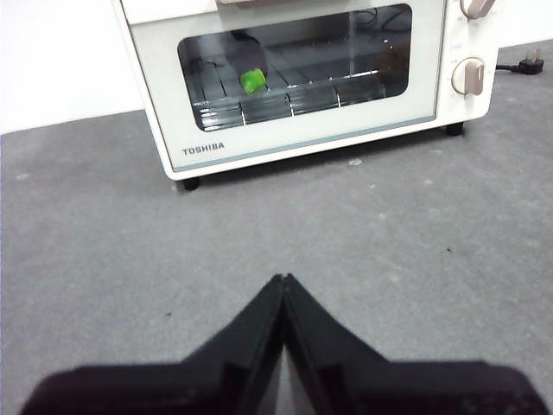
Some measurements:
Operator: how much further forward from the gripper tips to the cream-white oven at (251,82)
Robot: ~29.4cm.
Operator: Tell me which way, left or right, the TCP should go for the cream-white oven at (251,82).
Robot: Left.
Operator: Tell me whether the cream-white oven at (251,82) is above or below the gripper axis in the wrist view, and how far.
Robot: Up by 5.2cm.
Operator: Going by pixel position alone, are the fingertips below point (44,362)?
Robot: No.
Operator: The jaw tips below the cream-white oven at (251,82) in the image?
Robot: Yes.
